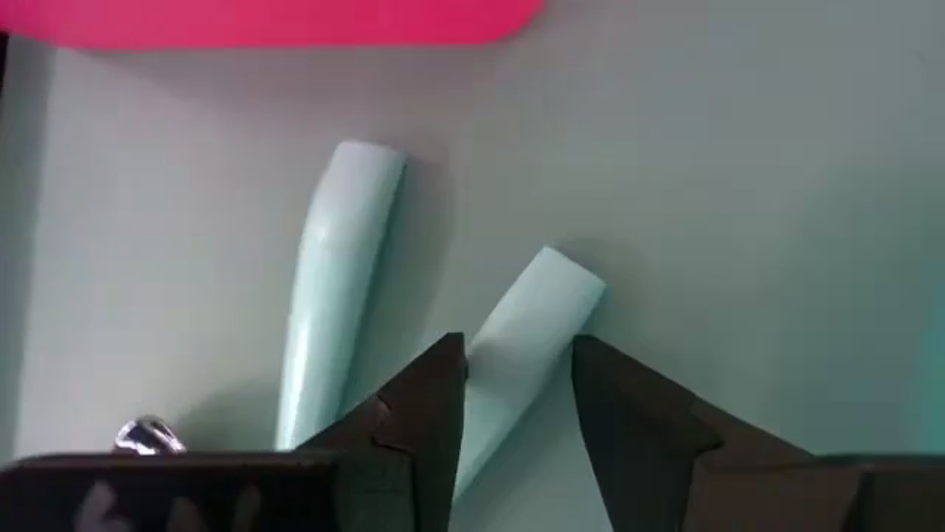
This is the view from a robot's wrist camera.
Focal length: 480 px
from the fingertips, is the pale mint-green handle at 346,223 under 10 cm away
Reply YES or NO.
YES
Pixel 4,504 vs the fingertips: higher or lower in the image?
lower
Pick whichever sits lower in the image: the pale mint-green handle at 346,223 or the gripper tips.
the gripper tips
